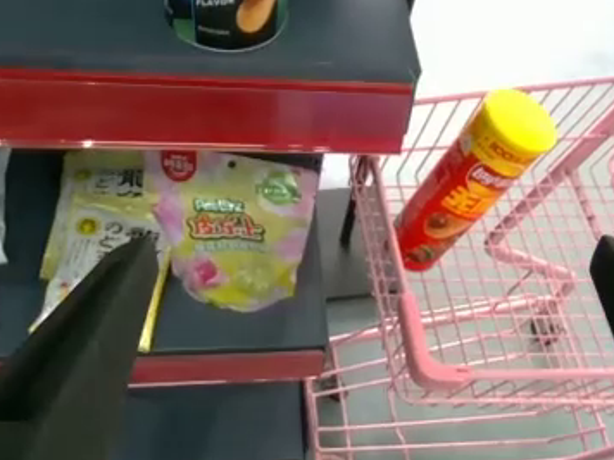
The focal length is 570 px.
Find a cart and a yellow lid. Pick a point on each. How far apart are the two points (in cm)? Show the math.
Cart: pixel (419, 371), depth ≈ 45.2 cm
Yellow lid: pixel (516, 124), depth ≈ 46.4 cm
Offset across the image ≈ 21.6 cm
Depth offset = 46.4 − 45.2 = 1.2 cm
Total distance = √(offset across the image² + depth offset²) = √(21.6² + 1.2²) = 21.6 cm
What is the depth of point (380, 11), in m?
0.324
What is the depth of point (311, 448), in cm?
102.0
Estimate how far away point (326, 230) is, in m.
1.320
